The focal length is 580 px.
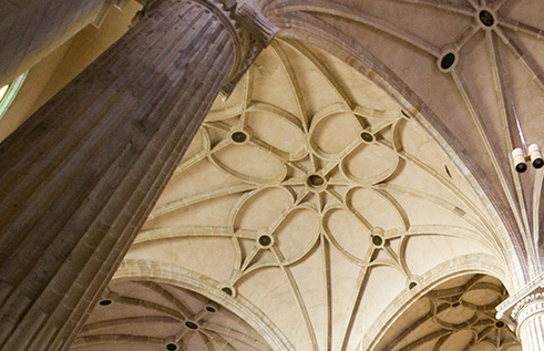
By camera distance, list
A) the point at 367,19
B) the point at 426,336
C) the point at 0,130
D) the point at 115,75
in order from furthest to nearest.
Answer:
the point at 426,336 > the point at 367,19 > the point at 0,130 > the point at 115,75

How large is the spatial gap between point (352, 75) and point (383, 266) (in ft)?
15.8

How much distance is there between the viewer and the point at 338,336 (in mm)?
13621

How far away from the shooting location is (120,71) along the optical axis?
4.70 m

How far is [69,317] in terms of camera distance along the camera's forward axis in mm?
3390

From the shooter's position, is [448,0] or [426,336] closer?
[448,0]

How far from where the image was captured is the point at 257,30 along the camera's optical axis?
6693 millimetres

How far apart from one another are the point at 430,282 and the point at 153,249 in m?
6.25

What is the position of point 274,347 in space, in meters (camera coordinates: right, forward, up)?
(0.06, 13.83, -4.15)

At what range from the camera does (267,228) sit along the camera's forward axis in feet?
45.2

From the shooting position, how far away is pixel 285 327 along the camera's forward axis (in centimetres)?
1404

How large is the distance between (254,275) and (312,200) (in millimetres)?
2437

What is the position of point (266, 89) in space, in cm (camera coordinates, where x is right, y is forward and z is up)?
(-10, 1153, 170)

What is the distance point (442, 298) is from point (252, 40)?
965 centimetres

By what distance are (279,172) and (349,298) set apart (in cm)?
356

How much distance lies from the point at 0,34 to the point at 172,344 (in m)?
13.4

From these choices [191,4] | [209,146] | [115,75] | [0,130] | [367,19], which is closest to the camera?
[115,75]

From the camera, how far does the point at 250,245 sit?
14.0 m

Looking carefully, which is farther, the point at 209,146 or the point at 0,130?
the point at 209,146

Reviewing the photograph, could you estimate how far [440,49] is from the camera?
1072 centimetres

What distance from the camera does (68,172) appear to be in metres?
3.77

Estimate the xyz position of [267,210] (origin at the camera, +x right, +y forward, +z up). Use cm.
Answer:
(-10, 1359, -84)

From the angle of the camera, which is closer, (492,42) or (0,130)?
(0,130)
